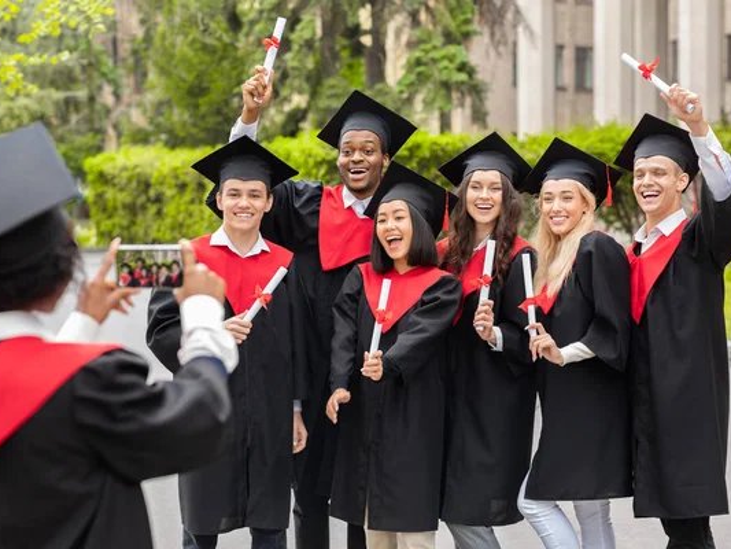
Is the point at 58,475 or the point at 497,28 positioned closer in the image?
the point at 58,475

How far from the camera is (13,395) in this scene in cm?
265

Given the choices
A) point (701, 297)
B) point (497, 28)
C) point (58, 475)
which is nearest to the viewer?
point (58, 475)

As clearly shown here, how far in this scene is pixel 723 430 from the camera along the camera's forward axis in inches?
200

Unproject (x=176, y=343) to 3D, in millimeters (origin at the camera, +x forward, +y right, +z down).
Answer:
(5397, -825, 302)

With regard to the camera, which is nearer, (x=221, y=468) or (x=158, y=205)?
(x=221, y=468)

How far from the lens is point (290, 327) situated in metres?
5.58

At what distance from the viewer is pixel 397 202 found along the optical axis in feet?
17.8

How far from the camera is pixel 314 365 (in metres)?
5.87

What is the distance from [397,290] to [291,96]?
2323cm

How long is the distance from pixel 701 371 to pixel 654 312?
0.30m

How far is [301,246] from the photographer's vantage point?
6.15 m

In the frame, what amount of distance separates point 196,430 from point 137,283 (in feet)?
4.50

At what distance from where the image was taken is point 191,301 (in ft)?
9.47

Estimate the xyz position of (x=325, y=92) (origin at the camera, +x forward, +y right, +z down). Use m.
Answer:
(27.60, -0.89, -4.05)

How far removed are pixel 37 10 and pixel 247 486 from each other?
11.7m

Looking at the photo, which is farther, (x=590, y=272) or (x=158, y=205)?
(x=158, y=205)

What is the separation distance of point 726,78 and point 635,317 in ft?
108

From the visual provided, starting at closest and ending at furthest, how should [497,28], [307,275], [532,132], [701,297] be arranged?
[701,297], [307,275], [497,28], [532,132]

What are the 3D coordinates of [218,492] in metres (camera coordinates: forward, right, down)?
(5.40, -0.64, 0.95)

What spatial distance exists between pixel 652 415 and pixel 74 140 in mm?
40511

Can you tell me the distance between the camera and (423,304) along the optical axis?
17.4 ft

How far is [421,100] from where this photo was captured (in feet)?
92.8
